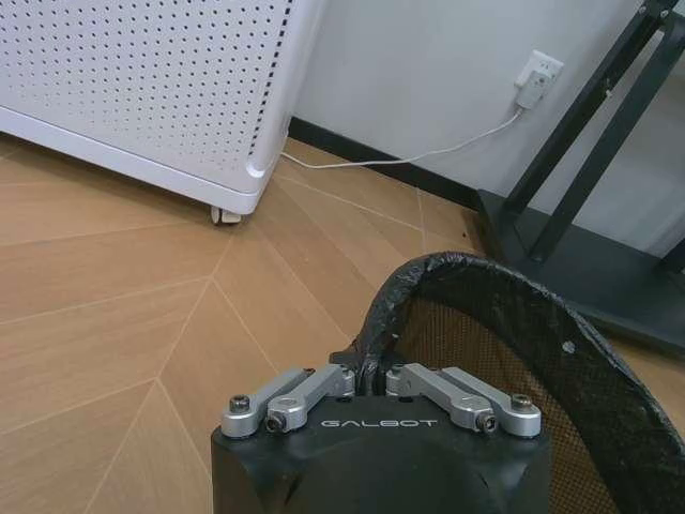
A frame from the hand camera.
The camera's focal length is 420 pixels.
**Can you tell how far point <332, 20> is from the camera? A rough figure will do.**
around 101 cm

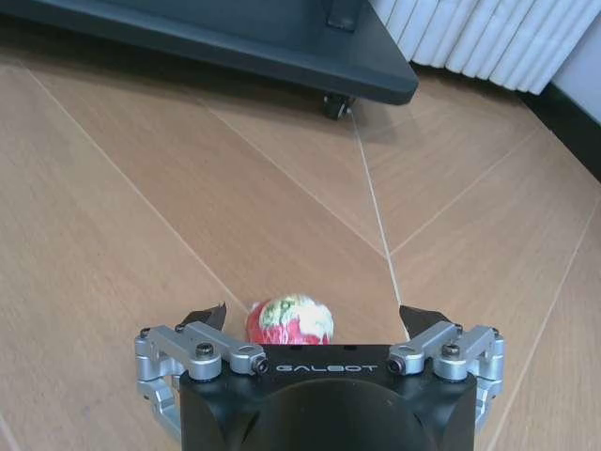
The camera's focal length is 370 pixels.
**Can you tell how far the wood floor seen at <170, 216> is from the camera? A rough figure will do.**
around 31 cm

